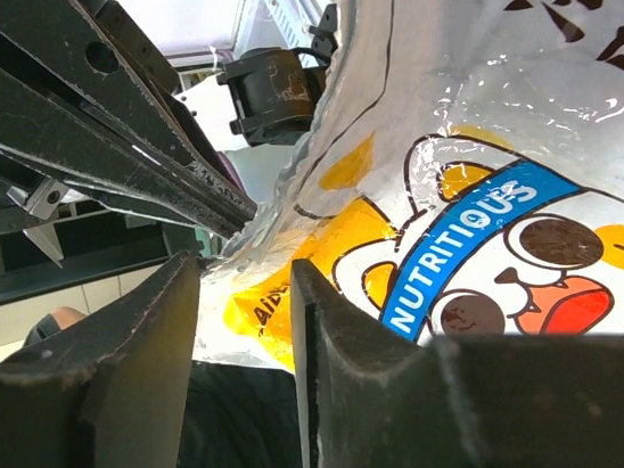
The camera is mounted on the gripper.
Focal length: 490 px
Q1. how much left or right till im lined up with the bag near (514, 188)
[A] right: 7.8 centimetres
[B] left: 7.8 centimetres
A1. A

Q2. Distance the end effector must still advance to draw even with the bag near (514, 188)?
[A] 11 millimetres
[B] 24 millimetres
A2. A

